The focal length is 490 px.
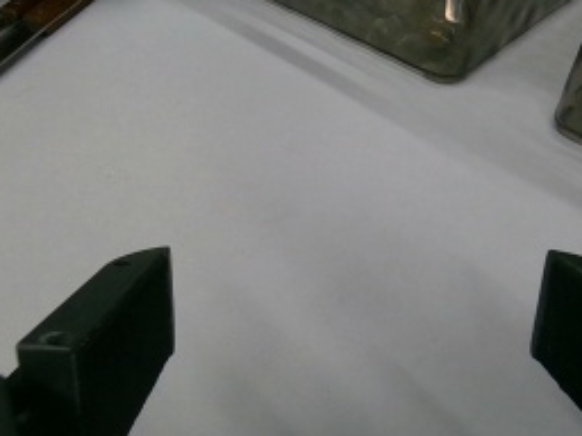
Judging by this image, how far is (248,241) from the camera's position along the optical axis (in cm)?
16.5

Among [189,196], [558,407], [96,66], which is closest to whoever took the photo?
[558,407]

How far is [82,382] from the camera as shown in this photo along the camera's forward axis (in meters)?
0.064

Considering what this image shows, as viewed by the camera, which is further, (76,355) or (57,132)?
(57,132)

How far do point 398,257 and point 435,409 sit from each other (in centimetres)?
4.9

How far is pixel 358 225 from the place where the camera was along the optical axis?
16.4 centimetres

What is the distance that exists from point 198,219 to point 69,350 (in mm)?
112

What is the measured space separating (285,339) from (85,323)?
0.079 metres

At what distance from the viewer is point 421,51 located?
207mm

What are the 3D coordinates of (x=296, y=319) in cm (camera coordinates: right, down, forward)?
(0.2, 3.0, 14.4)

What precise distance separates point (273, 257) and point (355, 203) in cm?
3.5

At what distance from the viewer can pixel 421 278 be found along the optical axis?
5.86 inches

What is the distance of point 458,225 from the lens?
0.527 feet

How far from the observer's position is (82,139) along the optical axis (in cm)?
20.8

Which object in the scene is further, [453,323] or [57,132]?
[57,132]

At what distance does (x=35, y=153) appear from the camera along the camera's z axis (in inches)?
8.07

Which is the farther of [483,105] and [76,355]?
[483,105]

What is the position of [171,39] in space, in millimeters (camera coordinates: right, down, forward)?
(-60, -90, 254)

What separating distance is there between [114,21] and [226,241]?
0.173 m

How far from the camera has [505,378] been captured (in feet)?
0.415

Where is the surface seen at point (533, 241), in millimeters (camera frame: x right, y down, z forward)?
(77, 8, 154)

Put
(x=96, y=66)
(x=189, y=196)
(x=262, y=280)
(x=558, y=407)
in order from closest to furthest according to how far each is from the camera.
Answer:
(x=558, y=407) → (x=262, y=280) → (x=189, y=196) → (x=96, y=66)

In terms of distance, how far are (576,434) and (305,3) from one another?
215mm
